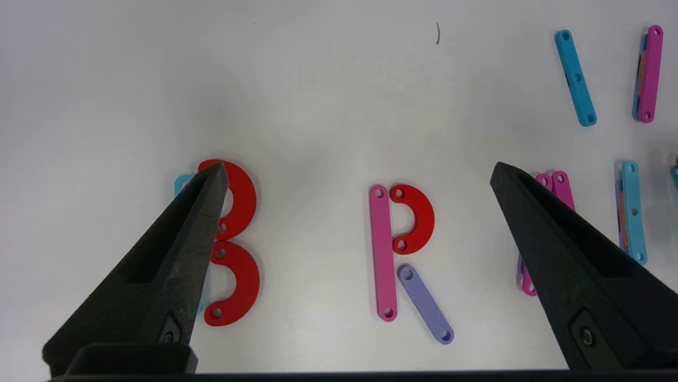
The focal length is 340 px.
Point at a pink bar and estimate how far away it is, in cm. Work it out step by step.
Location: (380, 213)
Opposite edges: (378, 185), (388, 321)
Apparent span = √((388 - 378)² + (321 - 185)²) = 136 px
Real span ≈ 13.1 cm
Depth = focal length × real span / apparent span = 340 × 13.1 / 136 = 32.8 cm
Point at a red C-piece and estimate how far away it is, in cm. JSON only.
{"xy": [410, 242], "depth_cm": 33.7}
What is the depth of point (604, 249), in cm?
8.4
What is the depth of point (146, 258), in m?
0.081
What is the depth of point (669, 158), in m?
0.422
